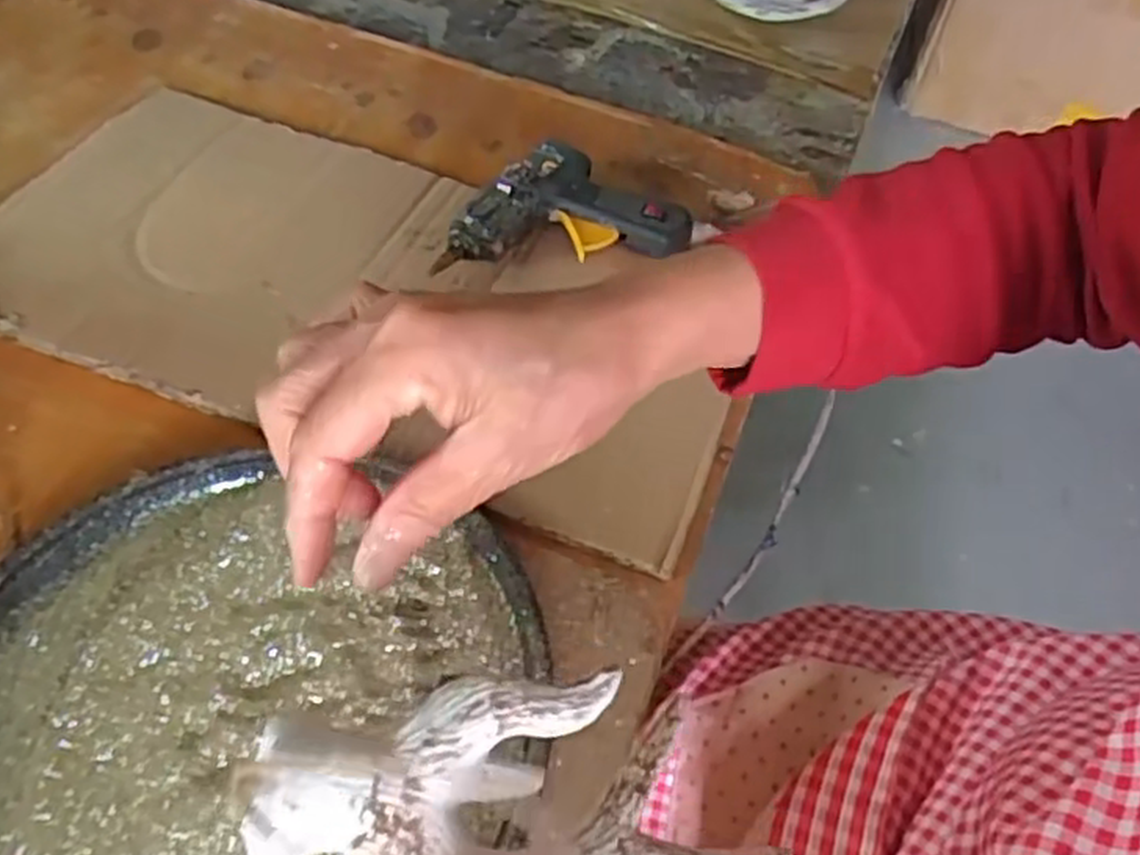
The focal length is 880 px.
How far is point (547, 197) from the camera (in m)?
0.511
